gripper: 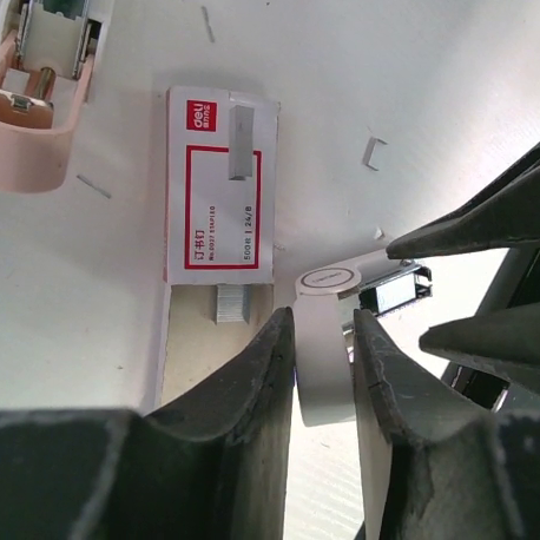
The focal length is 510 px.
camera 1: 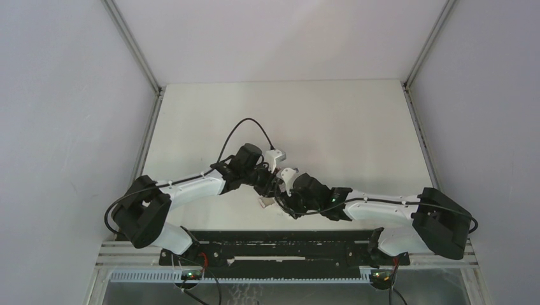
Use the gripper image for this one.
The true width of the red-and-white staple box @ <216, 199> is 3.8 centimeters.
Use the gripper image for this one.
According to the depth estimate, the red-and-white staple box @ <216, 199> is 17.8 centimeters from the camera.
